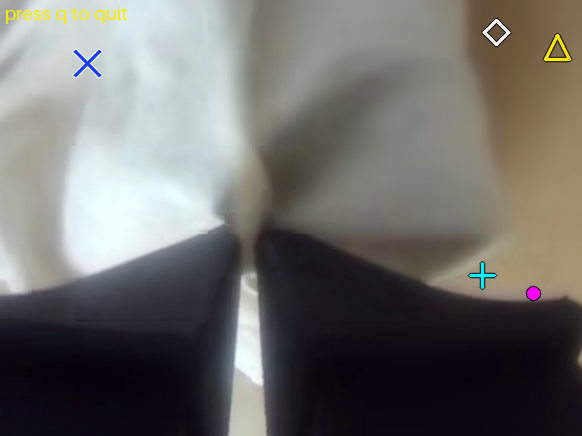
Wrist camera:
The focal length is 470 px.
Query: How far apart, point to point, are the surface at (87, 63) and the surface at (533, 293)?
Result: About 19.7 centimetres.
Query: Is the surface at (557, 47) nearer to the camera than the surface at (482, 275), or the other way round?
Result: The surface at (557, 47), it seems.
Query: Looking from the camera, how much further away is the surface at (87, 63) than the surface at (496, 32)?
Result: Around 3.8 centimetres deeper.
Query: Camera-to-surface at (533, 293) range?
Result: The depth is 15.8 centimetres.
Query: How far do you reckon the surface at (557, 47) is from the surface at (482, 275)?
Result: That's roughly 8.2 centimetres.
